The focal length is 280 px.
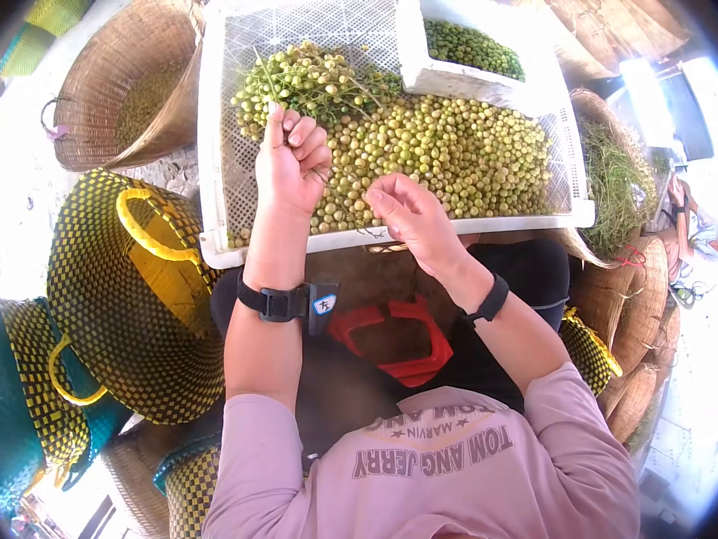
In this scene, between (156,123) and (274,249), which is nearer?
(274,249)

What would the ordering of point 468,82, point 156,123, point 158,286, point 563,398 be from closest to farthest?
point 563,398
point 468,82
point 156,123
point 158,286

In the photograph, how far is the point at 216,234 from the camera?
40.0 centimetres

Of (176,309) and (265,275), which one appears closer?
(265,275)

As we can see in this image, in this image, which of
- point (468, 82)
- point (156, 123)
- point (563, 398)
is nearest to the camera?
point (563, 398)

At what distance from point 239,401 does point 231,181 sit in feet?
1.165

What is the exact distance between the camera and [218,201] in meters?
0.411

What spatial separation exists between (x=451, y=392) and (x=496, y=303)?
183 mm

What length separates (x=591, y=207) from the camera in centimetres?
47.2

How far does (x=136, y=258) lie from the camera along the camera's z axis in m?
0.798

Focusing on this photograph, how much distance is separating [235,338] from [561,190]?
2.365 feet

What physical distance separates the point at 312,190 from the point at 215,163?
254mm

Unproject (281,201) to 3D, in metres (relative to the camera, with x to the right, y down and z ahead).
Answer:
(-0.076, -0.067, 0.258)

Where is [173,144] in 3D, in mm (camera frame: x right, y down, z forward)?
(-515, -357, 586)

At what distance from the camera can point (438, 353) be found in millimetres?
634

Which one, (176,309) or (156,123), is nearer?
(156,123)

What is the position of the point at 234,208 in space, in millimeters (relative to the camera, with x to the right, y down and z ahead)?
(-213, -106, 431)

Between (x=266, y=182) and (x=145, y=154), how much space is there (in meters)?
0.551

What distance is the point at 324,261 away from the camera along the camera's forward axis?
0.910 metres

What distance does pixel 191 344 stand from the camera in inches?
33.49

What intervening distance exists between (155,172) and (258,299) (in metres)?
0.988

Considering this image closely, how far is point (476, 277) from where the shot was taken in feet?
0.918

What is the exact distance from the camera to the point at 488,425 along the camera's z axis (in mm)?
216
